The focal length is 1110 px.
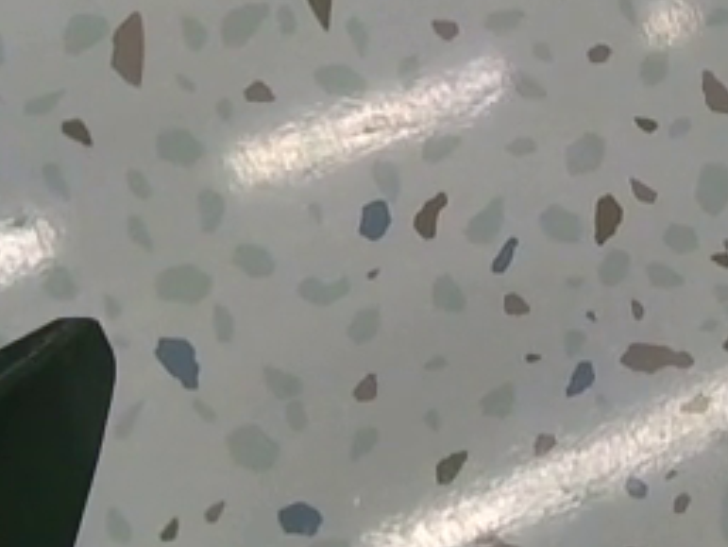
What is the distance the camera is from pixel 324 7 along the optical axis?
429 mm

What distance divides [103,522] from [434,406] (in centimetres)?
12.6

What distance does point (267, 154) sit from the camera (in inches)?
16.72

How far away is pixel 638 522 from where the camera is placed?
0.444 m

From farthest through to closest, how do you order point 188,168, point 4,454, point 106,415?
point 188,168
point 106,415
point 4,454

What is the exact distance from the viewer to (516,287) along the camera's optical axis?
439 millimetres

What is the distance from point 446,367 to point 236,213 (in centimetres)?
9.9

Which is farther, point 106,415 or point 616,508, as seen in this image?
point 616,508

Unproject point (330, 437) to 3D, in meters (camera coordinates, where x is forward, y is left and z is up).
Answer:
(0.427, 0.012, -0.061)

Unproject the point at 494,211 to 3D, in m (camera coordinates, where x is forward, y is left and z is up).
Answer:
(0.438, -0.052, 0.025)

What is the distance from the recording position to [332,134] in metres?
0.429

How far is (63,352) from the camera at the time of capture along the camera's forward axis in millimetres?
137

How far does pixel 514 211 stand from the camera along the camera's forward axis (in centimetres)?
43.9

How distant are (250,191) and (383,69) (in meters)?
0.071

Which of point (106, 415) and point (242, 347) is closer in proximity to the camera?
point (106, 415)

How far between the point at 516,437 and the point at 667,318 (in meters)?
0.079

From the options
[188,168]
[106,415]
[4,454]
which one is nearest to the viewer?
[4,454]

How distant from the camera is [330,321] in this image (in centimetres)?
42.7

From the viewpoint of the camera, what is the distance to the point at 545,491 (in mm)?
438

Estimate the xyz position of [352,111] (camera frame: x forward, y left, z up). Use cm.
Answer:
(43.0, 0.4, 6.3)

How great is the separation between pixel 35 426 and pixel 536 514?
0.334 metres

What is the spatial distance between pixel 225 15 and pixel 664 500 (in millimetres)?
259

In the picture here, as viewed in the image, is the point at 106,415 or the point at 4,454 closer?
the point at 4,454
